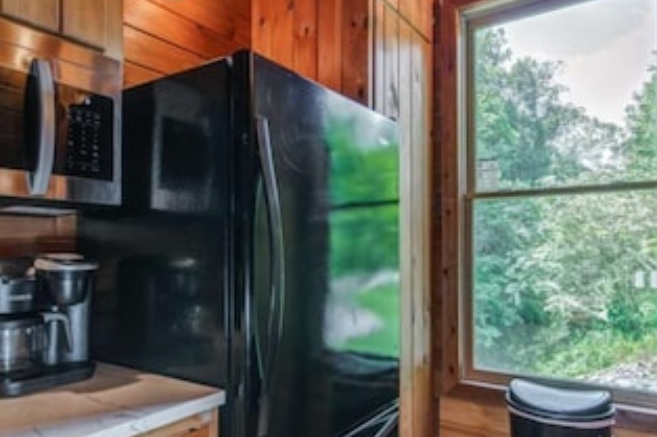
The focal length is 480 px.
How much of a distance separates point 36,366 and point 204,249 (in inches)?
21.7

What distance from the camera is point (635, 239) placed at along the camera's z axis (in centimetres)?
207

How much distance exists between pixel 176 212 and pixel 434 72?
1.77 m

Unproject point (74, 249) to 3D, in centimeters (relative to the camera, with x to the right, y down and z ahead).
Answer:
(-86, 12, 167)

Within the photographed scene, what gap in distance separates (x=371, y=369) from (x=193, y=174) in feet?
2.90

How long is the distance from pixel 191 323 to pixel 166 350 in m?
0.14

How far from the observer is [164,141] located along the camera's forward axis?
1.43 meters

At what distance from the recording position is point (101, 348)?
5.04 ft

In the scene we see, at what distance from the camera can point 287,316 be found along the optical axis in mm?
1306

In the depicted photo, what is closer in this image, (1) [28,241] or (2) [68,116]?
(2) [68,116]

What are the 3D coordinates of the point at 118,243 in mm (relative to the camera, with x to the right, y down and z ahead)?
(-648, 89, 1517)

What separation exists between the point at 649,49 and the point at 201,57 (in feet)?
6.48

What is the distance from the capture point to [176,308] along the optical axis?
52.5 inches

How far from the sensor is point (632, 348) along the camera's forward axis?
2033mm

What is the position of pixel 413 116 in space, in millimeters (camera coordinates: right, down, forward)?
(426, -488, 2375)

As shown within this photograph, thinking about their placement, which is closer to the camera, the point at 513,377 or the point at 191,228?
the point at 191,228

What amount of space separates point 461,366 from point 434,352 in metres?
0.16

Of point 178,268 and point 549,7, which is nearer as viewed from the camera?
point 178,268

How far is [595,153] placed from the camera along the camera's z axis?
7.23ft

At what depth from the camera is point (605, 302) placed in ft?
6.91

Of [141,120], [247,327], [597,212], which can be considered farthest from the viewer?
[597,212]

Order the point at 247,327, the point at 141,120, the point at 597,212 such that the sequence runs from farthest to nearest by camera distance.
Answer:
the point at 597,212 → the point at 141,120 → the point at 247,327

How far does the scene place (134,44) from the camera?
193cm
